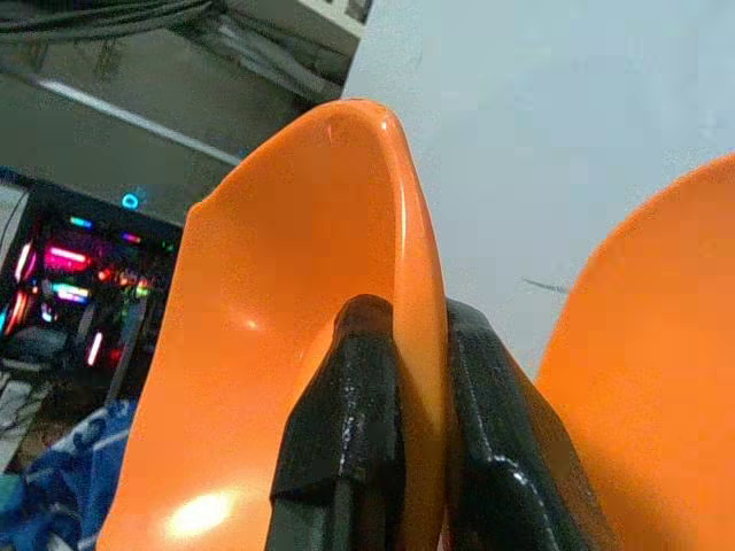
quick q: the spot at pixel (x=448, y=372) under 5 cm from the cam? No.
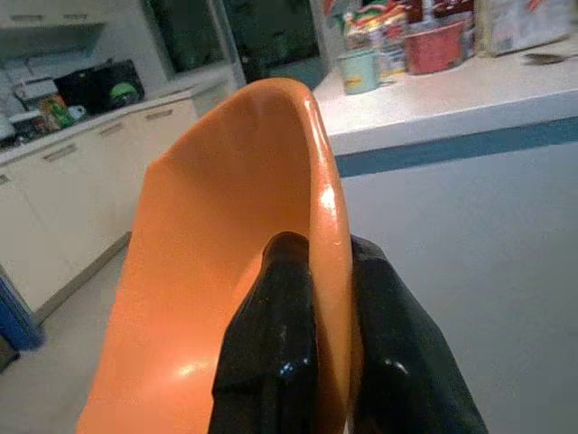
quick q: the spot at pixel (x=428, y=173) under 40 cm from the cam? No.
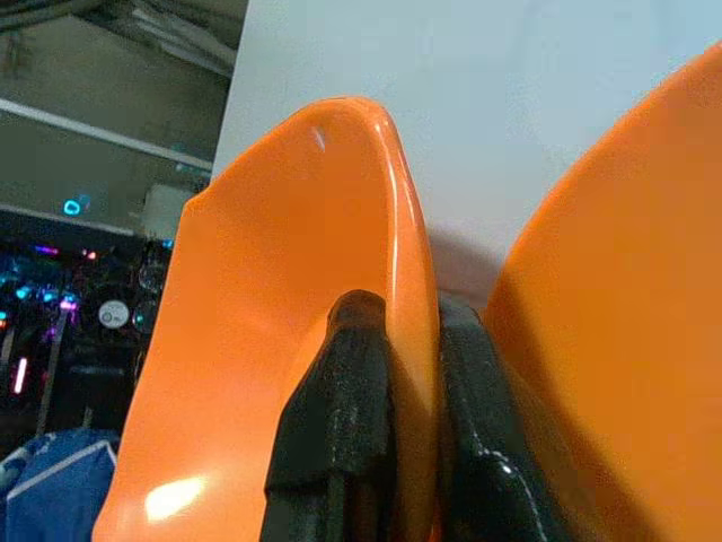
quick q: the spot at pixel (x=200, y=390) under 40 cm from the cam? Yes.
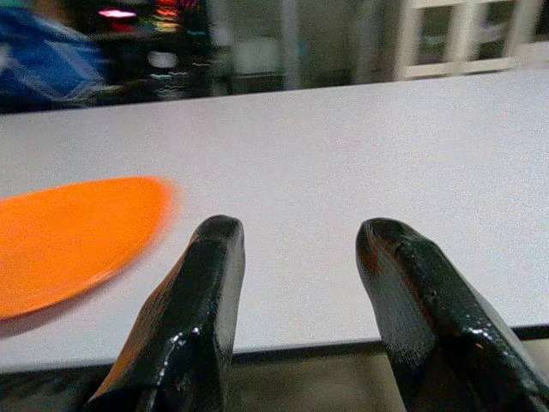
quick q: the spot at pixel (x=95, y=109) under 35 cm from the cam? No.
